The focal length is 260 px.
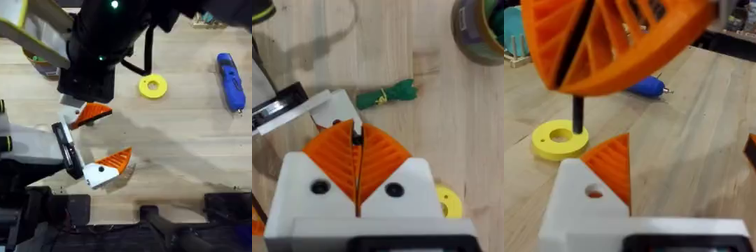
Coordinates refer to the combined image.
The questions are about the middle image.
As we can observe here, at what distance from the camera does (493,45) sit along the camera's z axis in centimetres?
35.9

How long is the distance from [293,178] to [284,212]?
0.023 meters

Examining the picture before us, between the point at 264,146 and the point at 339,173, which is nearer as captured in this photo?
the point at 339,173

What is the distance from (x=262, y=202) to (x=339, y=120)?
0.853 feet

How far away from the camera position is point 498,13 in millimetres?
413

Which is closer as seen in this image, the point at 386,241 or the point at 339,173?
the point at 386,241

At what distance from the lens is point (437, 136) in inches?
17.96

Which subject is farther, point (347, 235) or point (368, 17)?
point (368, 17)

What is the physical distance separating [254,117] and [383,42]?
0.269 metres

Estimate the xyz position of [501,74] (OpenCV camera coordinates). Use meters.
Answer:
(0.210, -0.089, 0.466)

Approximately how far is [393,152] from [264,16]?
104 millimetres

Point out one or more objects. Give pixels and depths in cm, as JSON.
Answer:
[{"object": "green vegetable", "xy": [388, 94], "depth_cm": 41.2}, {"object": "bucket", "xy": [502, 31], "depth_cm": 40.1}]

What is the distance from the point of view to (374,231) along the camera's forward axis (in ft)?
0.330

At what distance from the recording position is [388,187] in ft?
0.428

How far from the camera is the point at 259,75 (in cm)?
18.5

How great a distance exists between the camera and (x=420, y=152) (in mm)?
453

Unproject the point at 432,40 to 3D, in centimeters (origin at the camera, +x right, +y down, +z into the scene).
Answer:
(8.9, -14.2, 43.4)

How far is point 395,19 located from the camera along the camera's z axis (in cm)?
41.7
